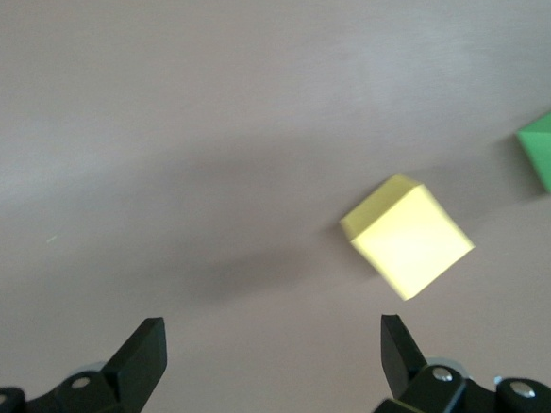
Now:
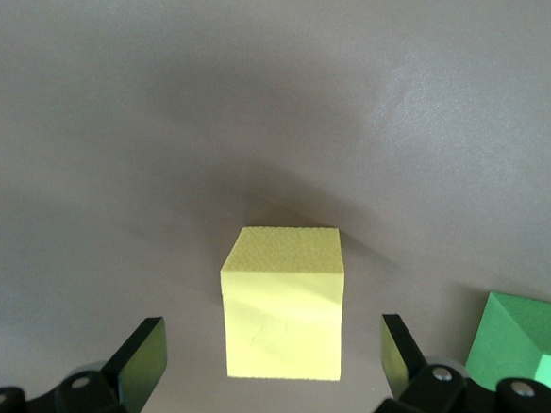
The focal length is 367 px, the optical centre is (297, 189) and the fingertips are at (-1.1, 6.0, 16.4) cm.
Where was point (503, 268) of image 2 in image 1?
[511, 111]
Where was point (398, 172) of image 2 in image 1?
[399, 112]
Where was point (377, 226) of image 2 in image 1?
[416, 153]
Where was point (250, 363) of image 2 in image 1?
[411, 278]
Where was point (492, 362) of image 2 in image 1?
out of view
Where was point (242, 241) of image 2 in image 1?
[352, 221]
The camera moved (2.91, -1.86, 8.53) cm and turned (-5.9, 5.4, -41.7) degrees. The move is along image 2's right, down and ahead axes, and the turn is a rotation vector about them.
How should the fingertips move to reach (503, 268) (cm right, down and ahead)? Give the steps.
Same point in image 1: (511, 111)
Lens distortion: small
With the camera's turn undone = (511, 111) rotated by (5.9, -5.4, 41.7) degrees = (481, 224)
Shift in y = 224 - 268 = -44 px
Pixels from centre = 224 - 189 = 35 px
Depth = (focal length * move down - pixels from centre * move ahead) / shift = (367 * (-1.86) - 35 * 8.53) / (-44) = (-682.62 - 298.55) / (-44) = -981.17 / (-44) = 22.3 cm
Right of the camera ≈ 12.7 cm
Down from the camera ≈ 4.9 cm
Offset = (right, down, depth) - fingertips = (12.7, 4.9, 22.3) - (-1.1, 6.0, 16.4) = (13.8, -1.1, 5.9) cm
Is that point where the fingertips would close? no
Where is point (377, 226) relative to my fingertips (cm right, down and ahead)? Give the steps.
Same point in image 1: (416, 153)
Lens distortion: small
With the camera's turn undone = (416, 153) rotated by (5.9, -5.4, 41.7) degrees = (389, 194)
Shift in y = 194 - 226 = -32 px
Pixels from centre = 194 - 189 = 5 px
Depth = (focal length * move down - pixels from centre * move ahead) / shift = (367 * (-1.86) - 5 * 8.53) / (-32) = (-682.62 - 42.65) / (-32) = -725.27 / (-32) = 22.7 cm
Right of the camera = (x - centre x) * depth / focal length = (377 - 297) * 22.7 / 367 = 4.9 cm
Down from the camera = (y - centre y) * depth / focal length = (226 - 189) * 22.7 / 367 = 2.3 cm
Offset = (right, down, depth) - fingertips = (4.9, 2.3, 22.7) - (-1.1, 6.0, 16.4) = (6.0, -3.7, 6.3) cm
Is that point where the fingertips would close? no
